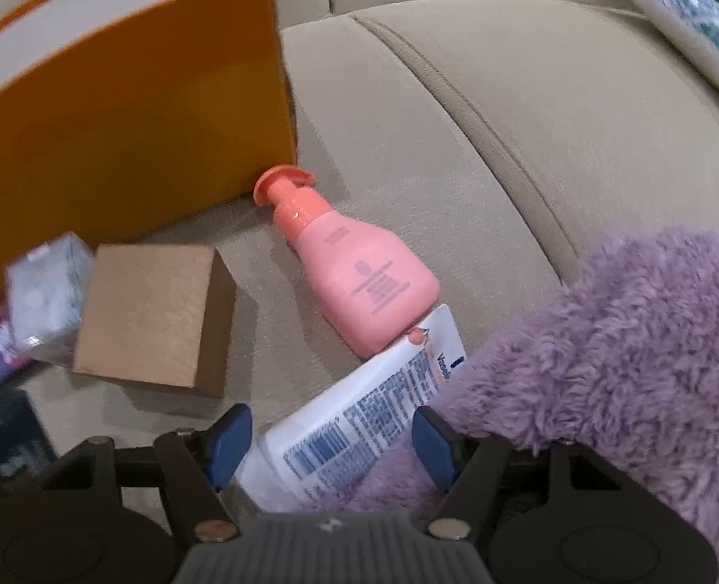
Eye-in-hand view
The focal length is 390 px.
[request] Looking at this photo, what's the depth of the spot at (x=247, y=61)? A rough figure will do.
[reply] ~131 mm.
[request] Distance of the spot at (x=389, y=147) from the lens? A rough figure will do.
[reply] ~232 mm.
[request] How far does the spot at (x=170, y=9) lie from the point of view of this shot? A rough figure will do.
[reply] ~96 mm.
